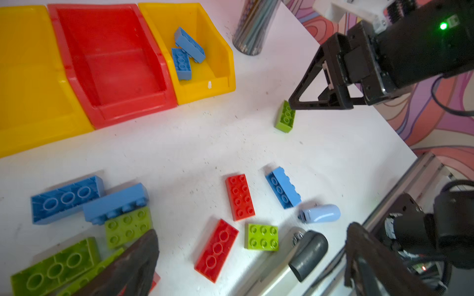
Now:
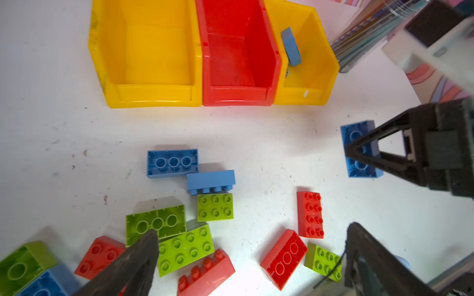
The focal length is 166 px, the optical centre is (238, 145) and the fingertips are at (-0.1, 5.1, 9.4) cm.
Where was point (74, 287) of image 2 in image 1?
out of view
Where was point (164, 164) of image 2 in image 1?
[56, 204]
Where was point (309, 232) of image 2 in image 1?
[238, 214]
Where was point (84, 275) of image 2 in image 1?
out of view
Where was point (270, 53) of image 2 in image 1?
[155, 57]
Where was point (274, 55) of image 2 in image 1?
[157, 58]
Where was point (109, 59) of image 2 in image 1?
out of view
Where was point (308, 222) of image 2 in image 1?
[236, 205]
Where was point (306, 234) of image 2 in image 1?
[236, 218]
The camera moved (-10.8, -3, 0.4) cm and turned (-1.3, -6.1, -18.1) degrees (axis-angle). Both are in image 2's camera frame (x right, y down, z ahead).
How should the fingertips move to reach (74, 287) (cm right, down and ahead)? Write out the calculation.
Same point in image 1: out of view, so can't triangulate
Depth ≈ 16.5 cm
Right of the camera ≈ -16.4 cm
Down from the camera ≈ 13.3 cm
Offset = (right, down, depth) − fingertips = (-16.4, 13.3, 16.5) − (-0.1, 5.1, 9.4) = (-16.3, 8.2, 7.1) cm
If I closed now, would that point be between the fingertips? no
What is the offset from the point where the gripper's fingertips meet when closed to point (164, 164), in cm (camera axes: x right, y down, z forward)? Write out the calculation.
Same point in image 1: (56, 204)
Lens distortion: small
Corrected for the turn = (56, 204) rotated by (1.3, 6.1, 18.1) degrees = (84, 144)
Parallax in x = 84 − 164 = -80 px
Pixels from centre = 84 − 238 = -154 px
Depth = (focal length × move right − pixels from centre × move ahead) ÷ parallax = (166 × (-10.8) − (-154) × 0.4) ÷ (-80) = (-1792.8 − (-61.6)) ÷ (-80) = -1731.2 ÷ (-80) = 21.6 cm
Right of the camera = (x − centre x) × depth ÷ focal length = (164 − 238) × 21.6 ÷ 166 = -9.6 cm
Down from the camera = (y − centre y) × depth ÷ focal length = (164 − 145) × 21.6 ÷ 166 = 2.5 cm
Offset = (right, down, depth) − fingertips = (-9.6, 2.5, 21.6) − (-0.1, 5.1, 9.4) = (-9.5, -2.6, 12.2) cm
If I closed now, would that point be between the fingertips? no
